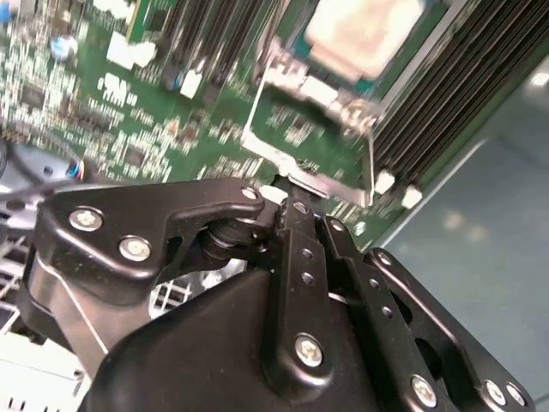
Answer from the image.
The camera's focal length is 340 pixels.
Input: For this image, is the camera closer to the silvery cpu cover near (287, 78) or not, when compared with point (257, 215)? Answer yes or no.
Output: no
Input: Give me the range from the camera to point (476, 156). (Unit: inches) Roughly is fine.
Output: The camera is 7 inches from point (476, 156).
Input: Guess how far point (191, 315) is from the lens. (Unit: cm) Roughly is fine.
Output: Estimated at 7 centimetres.
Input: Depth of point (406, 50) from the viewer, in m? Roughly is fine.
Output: Maybe 0.17 metres.
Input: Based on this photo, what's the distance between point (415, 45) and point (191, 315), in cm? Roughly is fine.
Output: About 16 centimetres.
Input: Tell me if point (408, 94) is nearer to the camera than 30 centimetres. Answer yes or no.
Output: yes
